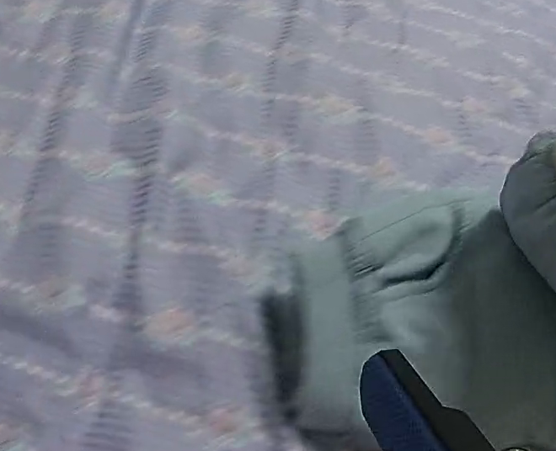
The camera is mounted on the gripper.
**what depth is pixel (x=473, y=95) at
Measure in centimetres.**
Approx. 43.8 cm

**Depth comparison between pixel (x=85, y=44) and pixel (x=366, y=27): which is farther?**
Pixel (x=366, y=27)

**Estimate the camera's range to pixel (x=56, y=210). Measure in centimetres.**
Approx. 32.1 cm

